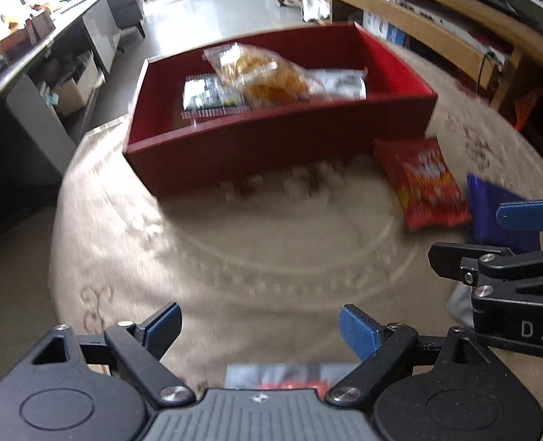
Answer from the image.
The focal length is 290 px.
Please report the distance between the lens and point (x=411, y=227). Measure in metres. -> Its depth is about 0.204 metres.
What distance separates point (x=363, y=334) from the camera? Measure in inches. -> Looks like 4.1 inches.
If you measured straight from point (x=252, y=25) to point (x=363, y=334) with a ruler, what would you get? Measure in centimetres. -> ~144.3 centimetres
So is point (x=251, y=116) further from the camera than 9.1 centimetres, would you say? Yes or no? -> Yes.
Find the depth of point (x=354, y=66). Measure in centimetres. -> 33.6 centimetres from the camera.
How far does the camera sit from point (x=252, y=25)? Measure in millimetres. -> It's 1158 millimetres away.
